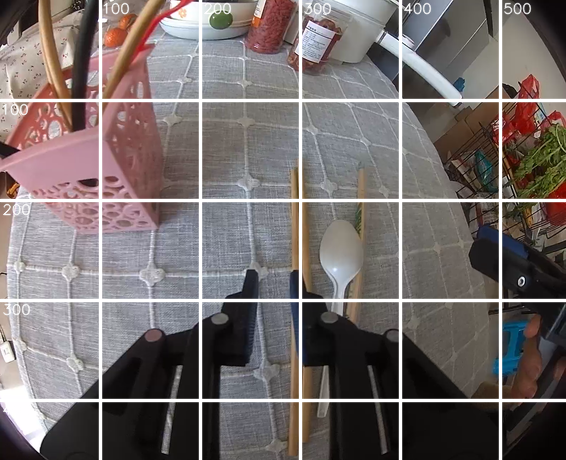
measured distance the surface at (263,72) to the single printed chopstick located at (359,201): 0.21m.
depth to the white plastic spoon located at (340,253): 0.15m.
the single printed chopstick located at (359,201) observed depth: 0.19m.
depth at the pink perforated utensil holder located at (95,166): 0.06m.
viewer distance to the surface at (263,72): 0.24m.
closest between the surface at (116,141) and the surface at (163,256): The surface at (116,141).
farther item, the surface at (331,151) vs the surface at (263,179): The surface at (331,151).
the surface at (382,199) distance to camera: 0.21m.
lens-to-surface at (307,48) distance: 0.22m.
